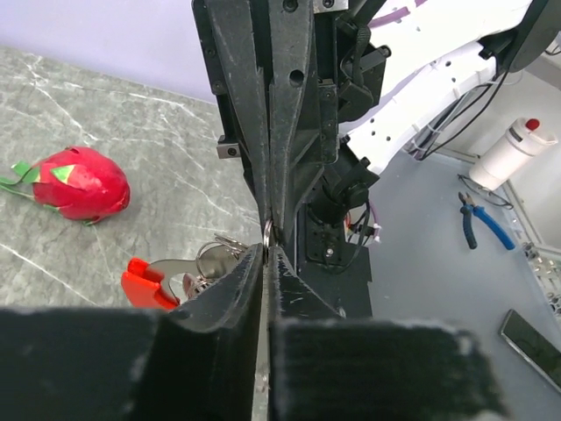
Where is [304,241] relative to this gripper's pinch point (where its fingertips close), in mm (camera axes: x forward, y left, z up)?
(398, -46, -28)

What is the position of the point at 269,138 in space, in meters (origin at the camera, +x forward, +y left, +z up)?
(0.167, 0.005, 0.036)

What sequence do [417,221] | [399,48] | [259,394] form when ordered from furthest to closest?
[417,221], [399,48], [259,394]

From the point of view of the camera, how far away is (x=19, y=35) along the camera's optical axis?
2.184ft

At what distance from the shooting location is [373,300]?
0.525 m

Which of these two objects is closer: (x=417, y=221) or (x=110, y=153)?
(x=110, y=153)

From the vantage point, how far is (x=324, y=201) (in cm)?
54.8

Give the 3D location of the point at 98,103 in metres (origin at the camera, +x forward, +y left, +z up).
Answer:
(0.614, 0.326, 0.198)

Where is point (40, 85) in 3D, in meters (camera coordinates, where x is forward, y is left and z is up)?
(0.598, 0.421, 0.224)

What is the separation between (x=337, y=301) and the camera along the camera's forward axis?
1.651ft

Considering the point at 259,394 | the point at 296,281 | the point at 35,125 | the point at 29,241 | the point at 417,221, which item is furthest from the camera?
the point at 417,221

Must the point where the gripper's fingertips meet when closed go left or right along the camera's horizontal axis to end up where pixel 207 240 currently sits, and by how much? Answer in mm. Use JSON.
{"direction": "left", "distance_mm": 100}

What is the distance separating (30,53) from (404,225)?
2.553ft

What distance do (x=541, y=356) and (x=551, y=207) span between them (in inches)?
19.88

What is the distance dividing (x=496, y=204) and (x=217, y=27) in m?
0.827

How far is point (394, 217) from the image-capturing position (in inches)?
25.85

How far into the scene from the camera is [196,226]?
0.516 m

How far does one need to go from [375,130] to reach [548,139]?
49.3cm

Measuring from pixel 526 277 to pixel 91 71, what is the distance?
0.942m

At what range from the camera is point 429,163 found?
0.813m

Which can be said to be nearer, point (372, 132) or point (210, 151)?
point (372, 132)

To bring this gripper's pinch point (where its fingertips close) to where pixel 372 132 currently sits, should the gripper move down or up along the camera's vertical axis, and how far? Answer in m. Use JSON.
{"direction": "up", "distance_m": 0.126}

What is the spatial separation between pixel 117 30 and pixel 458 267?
2.566ft

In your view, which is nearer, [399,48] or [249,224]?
[399,48]

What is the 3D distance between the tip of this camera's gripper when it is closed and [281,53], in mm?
95

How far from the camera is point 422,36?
1.076 ft

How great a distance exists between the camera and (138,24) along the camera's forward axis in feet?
2.106
